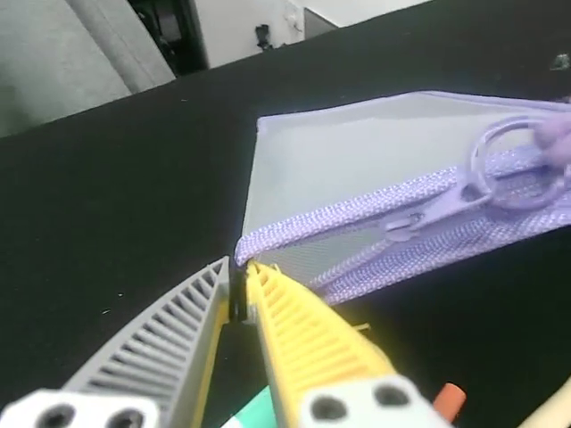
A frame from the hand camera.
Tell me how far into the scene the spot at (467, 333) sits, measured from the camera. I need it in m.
0.203 metres.
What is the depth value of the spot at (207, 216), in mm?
285 millimetres.
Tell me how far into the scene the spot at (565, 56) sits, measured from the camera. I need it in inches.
14.5 inches.
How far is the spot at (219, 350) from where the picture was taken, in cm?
21.3 centimetres.
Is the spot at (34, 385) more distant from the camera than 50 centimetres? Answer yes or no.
No.
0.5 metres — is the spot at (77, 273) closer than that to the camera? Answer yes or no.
Yes.
